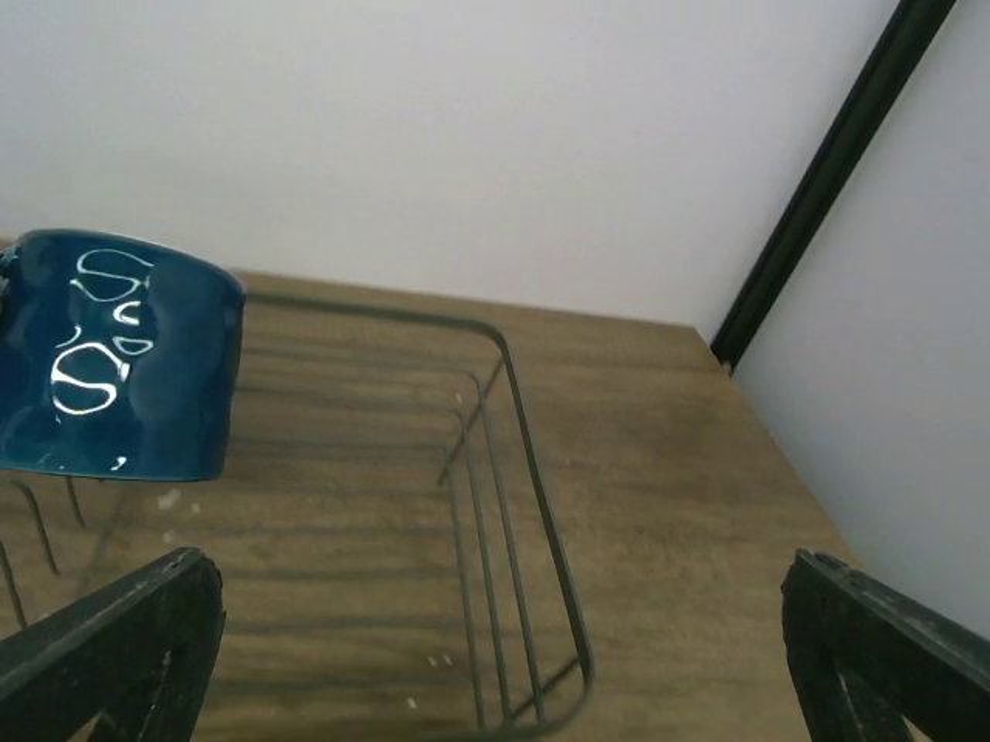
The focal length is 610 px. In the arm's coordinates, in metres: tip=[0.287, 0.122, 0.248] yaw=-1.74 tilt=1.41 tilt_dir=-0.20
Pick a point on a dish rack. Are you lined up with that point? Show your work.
Dish rack: at (376, 526)
Where the gripper would land, going straight down: below the picture
Offset right in the picture ≈ -0.035 m
Offset up in the picture ≈ 0.202 m
Picture right, in the arm's axes = (cos(yaw), sin(yaw)) = (cos(-1.74), sin(-1.74)) = (-0.168, -0.986)
Picture up, in the arm's axes = (-sin(yaw), cos(yaw)) = (0.986, -0.168)
Move = offset right × picture right + offset up × picture up = -0.035 × (-0.168, -0.986) + 0.202 × (0.986, -0.168) = (0.205, 0.001) m
New position = tip + move = (0.287, 0.122) + (0.205, 0.001) = (0.492, 0.123) m
Length of the move = √(0.205² + 0.001²) = 0.205 m
Lined up (within 0.02 m)? 0.205 ≥ 0.02, so no
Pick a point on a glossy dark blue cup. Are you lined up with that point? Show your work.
Glossy dark blue cup: at (121, 325)
Where the gripper would land, going straight down: below the picture
Offset right in the picture ≈ -0.131 m
Offset up in the picture ≈ 0.129 m
Picture right, in the arm's axes = (cos(yaw), sin(yaw)) = (cos(-1.74), sin(-1.74)) = (-0.168, -0.986)
Picture up, in the arm's axes = (-sin(yaw), cos(yaw)) = (0.986, -0.168)
Move = offset right × picture right + offset up × picture up = -0.131 × (-0.168, -0.986) + 0.129 × (0.986, -0.168) = (0.149, 0.107) m
New position = tip + move = (0.287, 0.122) + (0.149, 0.107) = (0.436, 0.229) m
Length of the move = √(0.149² + 0.107²) = 0.183 m
Lined up (within 0.02 m)? 0.183 ≥ 0.02, so no
